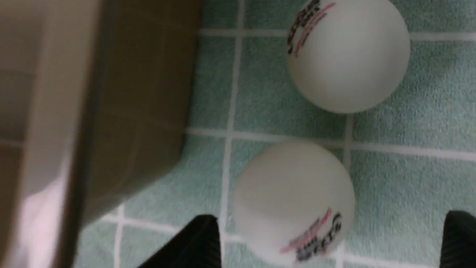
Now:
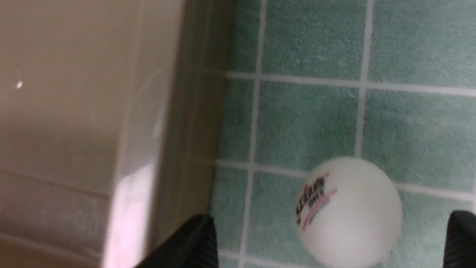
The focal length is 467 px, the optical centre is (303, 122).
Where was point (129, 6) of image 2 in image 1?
out of view
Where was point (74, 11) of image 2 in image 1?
out of view
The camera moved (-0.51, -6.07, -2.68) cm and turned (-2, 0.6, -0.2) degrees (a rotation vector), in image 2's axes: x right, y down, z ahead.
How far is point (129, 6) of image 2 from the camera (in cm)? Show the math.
Same point in image 1: out of view, so can't triangulate
Depth by eye ≈ 23.7 cm
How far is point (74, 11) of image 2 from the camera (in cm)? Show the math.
Same point in image 1: out of view, so can't triangulate
Depth by eye ≈ 24.7 cm
